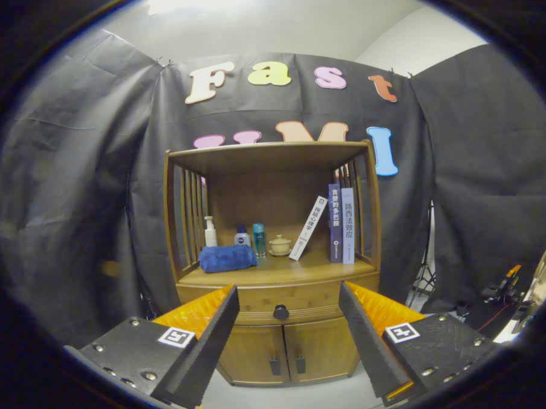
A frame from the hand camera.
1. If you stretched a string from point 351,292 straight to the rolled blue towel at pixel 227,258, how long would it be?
about 49.0 centimetres
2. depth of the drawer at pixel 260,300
about 44.2 centimetres
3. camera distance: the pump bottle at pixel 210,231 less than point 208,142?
yep
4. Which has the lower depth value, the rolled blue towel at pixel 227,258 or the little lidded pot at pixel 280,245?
the rolled blue towel
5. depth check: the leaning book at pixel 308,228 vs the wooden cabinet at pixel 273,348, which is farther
the leaning book
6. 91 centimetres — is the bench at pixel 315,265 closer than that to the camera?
yep
